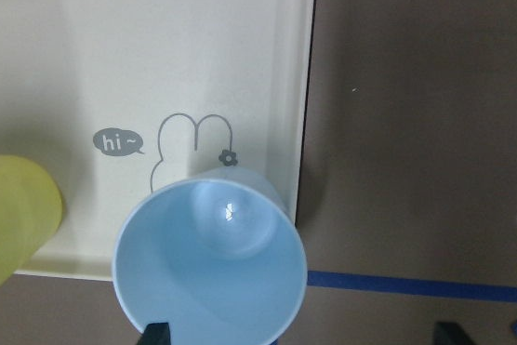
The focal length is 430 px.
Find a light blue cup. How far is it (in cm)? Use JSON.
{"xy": [209, 258], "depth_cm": 24.0}
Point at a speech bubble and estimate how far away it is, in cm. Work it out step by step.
Location: (114, 141)
Edges: (93, 141), (142, 141)
Size in the image = 142 − 93 = 49 px
Physical size ≈ 2.8 cm
Depth = focal length × physical size / size in the image = 430 × 2.8 / 49 = 24.6 cm
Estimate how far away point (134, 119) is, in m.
0.24
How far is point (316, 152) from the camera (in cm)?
24.4
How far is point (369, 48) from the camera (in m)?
0.23
